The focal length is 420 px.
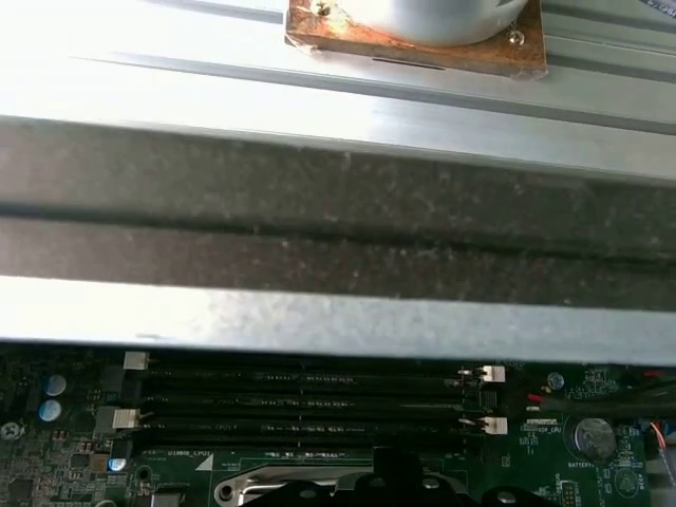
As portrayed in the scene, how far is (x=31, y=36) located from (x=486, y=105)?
0.255 metres

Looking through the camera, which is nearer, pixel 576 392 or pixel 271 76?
pixel 576 392

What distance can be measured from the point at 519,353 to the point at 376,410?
5.88 inches

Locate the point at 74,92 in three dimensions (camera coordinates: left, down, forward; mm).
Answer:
(138, -87, 215)

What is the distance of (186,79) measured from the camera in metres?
0.226

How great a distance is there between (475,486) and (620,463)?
0.239 ft

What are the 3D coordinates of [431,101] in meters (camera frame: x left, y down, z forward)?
(-0.055, -0.092, 0.244)

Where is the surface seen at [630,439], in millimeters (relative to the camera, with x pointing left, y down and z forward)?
(-137, 85, 194)

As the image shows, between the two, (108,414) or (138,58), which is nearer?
(108,414)

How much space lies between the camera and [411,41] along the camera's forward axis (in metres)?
0.239

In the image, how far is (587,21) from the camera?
27.8 centimetres

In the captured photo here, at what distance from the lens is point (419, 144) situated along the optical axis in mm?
237

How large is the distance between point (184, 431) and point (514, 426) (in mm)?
143

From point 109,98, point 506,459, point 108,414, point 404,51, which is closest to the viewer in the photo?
point 108,414

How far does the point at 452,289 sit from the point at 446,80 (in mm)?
243

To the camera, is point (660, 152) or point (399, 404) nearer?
point (399, 404)

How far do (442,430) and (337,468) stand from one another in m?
0.047

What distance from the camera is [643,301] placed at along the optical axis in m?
0.042

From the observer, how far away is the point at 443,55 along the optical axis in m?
0.244

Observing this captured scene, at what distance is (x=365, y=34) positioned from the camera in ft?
0.777

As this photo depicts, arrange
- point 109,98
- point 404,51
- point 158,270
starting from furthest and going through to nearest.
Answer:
point 404,51 → point 109,98 → point 158,270

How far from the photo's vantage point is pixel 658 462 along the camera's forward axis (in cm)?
19.5

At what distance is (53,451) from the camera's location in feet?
0.520
